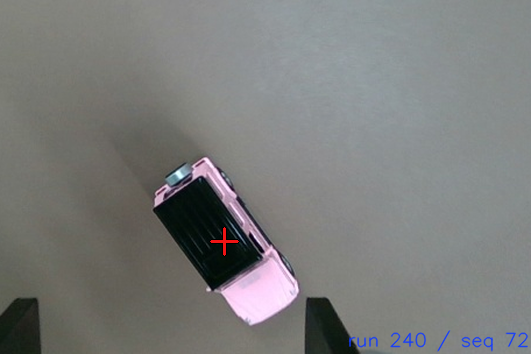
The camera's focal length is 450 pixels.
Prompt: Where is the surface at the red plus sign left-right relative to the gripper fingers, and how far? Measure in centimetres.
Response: 2.5 cm right

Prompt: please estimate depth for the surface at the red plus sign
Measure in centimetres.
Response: Approximately 30.3 cm

